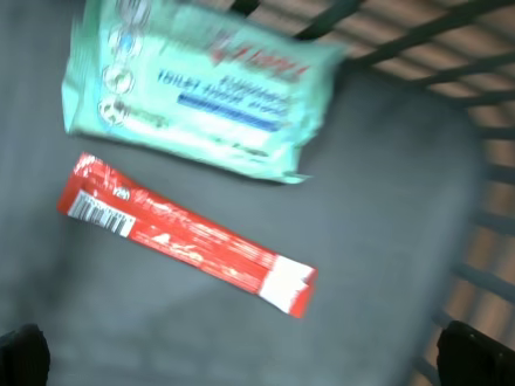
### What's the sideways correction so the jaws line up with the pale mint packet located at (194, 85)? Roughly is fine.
My estimate is 2 centimetres left.

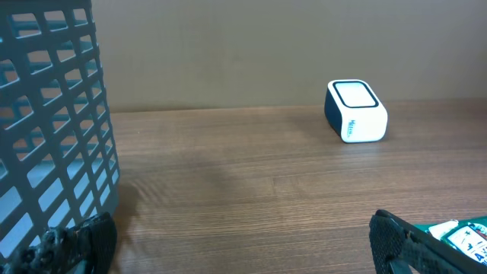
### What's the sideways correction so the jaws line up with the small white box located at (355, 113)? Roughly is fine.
My estimate is 20 centimetres right.

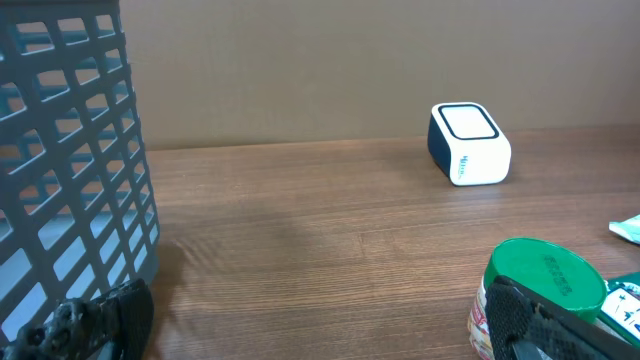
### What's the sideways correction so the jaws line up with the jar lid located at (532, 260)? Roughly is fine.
My estimate is 15 centimetres right.

